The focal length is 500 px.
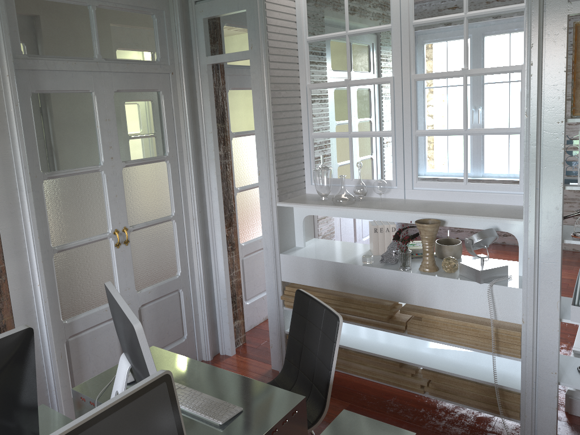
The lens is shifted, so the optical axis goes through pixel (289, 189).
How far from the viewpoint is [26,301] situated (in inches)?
102

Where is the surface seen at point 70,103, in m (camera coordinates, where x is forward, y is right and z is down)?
(2.81, -1.23, -0.48)

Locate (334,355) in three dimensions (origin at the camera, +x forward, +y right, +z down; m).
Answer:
(2.13, 0.19, 0.71)

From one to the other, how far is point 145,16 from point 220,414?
2.47 metres

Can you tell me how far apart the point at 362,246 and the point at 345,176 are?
0.60m

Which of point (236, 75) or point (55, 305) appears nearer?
point (55, 305)

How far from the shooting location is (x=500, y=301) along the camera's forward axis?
2554 mm

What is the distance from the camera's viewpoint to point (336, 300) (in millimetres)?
3141

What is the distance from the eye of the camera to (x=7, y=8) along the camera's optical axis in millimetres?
2498

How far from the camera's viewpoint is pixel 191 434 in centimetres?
171

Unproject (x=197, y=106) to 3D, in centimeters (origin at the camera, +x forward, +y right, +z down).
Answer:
(350, -64, -58)

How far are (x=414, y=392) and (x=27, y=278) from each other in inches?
87.8

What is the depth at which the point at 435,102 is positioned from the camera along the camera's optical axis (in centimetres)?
293

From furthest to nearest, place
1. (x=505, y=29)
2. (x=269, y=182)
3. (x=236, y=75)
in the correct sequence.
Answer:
1. (x=236, y=75)
2. (x=269, y=182)
3. (x=505, y=29)

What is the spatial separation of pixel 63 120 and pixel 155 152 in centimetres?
66

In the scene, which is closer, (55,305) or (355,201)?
(55,305)

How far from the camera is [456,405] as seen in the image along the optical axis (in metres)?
2.79

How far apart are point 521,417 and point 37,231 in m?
2.69

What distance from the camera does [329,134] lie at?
3.34m

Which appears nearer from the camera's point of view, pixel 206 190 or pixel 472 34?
pixel 472 34

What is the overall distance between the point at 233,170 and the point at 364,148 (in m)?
1.16

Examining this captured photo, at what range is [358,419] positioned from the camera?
1733 millimetres

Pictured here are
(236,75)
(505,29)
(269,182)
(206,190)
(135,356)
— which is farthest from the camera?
(236,75)
